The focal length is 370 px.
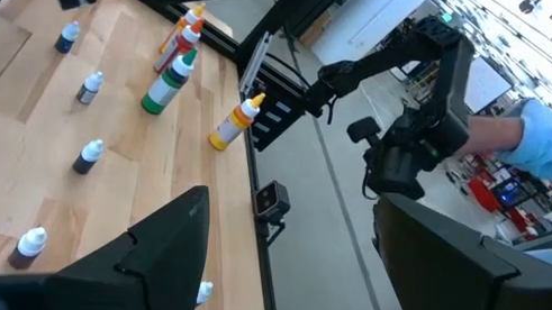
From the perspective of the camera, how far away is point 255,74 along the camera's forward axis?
2.425ft

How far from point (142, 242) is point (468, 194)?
4.157 metres

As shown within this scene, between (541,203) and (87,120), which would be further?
(541,203)

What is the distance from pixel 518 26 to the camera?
421.0 cm

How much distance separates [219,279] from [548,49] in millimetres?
4981

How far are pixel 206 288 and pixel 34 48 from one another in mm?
357

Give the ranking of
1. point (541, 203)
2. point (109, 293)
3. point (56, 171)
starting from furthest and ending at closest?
point (541, 203) > point (56, 171) > point (109, 293)

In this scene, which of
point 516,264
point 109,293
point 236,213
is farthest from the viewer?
point 236,213

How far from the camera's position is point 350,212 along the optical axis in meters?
2.442

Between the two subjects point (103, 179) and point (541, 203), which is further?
point (541, 203)

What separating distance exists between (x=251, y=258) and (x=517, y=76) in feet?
15.895

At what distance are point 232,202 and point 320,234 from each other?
1.666 metres

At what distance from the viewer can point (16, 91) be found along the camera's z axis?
380mm

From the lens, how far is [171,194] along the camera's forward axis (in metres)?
0.436

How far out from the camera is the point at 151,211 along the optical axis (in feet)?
1.320

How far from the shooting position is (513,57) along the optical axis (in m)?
4.269

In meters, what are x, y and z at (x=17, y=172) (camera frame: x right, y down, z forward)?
(-0.242, 0.016, 0.329)

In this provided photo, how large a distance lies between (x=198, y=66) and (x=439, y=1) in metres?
4.848

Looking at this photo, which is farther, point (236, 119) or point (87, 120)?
point (236, 119)

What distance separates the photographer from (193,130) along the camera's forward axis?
0.539m

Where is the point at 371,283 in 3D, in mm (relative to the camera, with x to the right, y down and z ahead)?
(542, 733, 2122)

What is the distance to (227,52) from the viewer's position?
2.506 ft

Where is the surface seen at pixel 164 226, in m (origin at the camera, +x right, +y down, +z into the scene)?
(-0.023, 0.015, 0.076)
